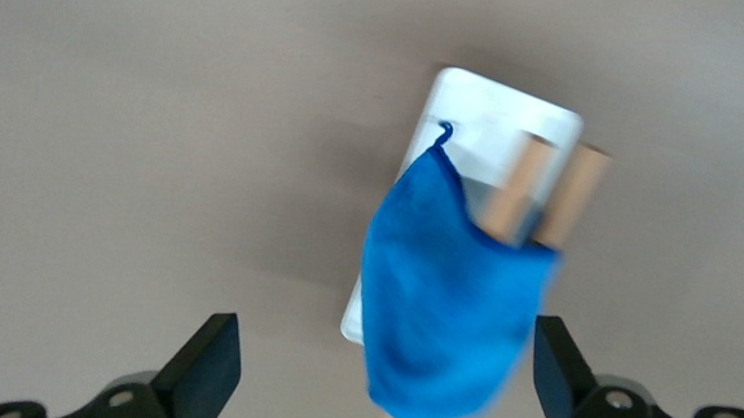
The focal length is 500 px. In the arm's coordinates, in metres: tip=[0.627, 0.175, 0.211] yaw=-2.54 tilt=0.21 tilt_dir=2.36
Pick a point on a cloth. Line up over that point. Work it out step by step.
Cloth: pixel (453, 297)
Going straight down, the gripper lands at: (391, 155)
Error right in the image: about 0.031 m
Error up in the image: about -0.041 m
Image right, in the arm's axes = (cos(yaw), sin(yaw)) = (cos(-2.54), sin(-2.54)) = (-0.824, -0.566)
Image up, in the arm's axes = (-sin(yaw), cos(yaw)) = (0.566, -0.824)
Move = error right * image right + error up * image up = 0.031 * (-0.824, -0.566) + (-0.041) * (0.566, -0.824) = (-0.049, 0.016) m
New position = tip + move = (0.627, 0.175) + (-0.049, 0.016) = (0.578, 0.191) m
Distance to move = sqrt((-0.049)^2 + 0.016^2) = 0.052 m
Lined up before moving (within 0.02 m)? 0.052 >= 0.02, so no
